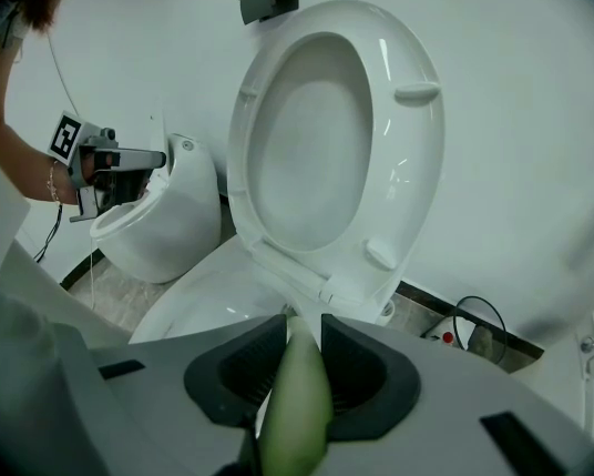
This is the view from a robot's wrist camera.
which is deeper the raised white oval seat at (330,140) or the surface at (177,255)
the surface at (177,255)
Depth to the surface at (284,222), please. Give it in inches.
12.1 inches
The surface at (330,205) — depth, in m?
0.269 meters
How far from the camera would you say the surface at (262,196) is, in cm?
30.7 centimeters
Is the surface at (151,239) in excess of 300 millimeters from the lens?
yes
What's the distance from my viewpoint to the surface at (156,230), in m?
0.567 meters
